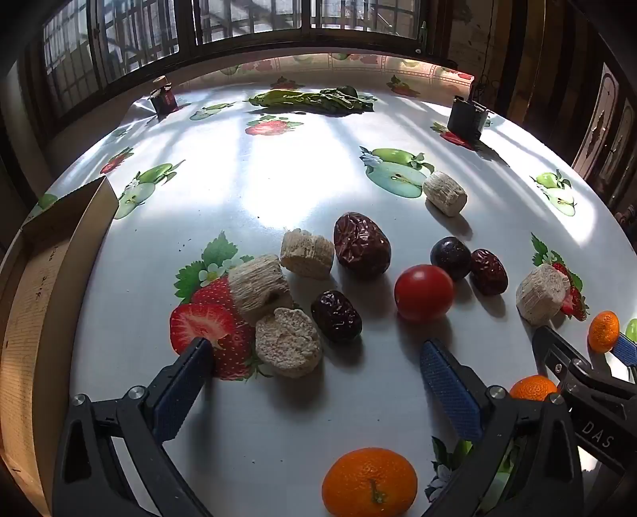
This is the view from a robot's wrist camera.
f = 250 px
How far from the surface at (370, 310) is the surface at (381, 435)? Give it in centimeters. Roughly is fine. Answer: 6 centimeters
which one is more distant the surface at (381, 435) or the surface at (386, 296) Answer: The surface at (386, 296)
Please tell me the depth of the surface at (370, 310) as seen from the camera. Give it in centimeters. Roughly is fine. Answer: 12 centimeters
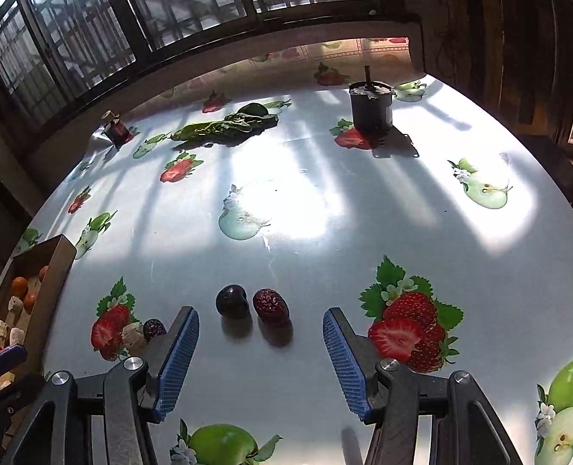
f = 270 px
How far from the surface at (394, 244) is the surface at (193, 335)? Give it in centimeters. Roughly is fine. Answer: 17 centimeters
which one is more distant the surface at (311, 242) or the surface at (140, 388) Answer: The surface at (311, 242)
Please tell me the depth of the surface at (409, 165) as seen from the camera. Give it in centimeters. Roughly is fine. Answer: 27 centimeters
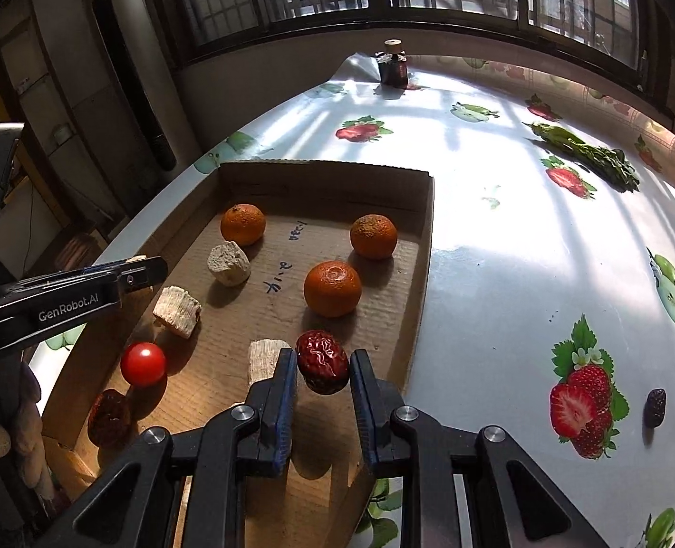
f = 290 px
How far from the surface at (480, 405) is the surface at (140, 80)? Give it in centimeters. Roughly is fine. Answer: 187 centimeters
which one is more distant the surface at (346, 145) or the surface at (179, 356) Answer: The surface at (346, 145)
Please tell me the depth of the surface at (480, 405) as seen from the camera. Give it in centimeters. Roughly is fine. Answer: 13 centimeters
